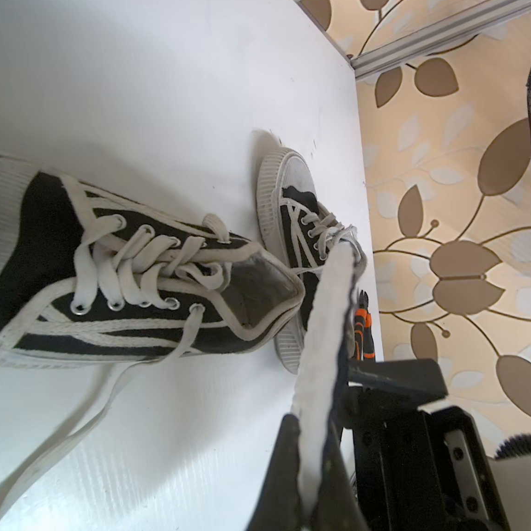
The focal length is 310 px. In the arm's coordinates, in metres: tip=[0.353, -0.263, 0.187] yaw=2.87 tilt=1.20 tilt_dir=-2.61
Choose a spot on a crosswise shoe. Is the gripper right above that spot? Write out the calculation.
Crosswise shoe: pixel (20, 268)
Where the gripper would land: (50, 393)
Offset right in the picture ≈ -0.037 m
Offset up in the picture ≈ 0.055 m
Picture right, in the arm's axes = (cos(yaw), sin(yaw)) = (cos(2.87), sin(2.87)) = (-0.963, 0.268)
Picture up, in the arm's axes = (-sin(yaw), cos(yaw)) = (-0.268, -0.963)
Move = offset right * picture right + offset up * picture up = -0.037 * (-0.963, 0.268) + 0.055 * (-0.268, -0.963) = (0.021, -0.063) m
Goal = tip + move = (0.353, -0.263) + (0.021, -0.063) = (0.374, -0.326) m
Length of the move = sqrt(0.021^2 + (-0.063)^2) = 0.066 m
Lined up (within 0.02 m)? 0.066 >= 0.02, so no
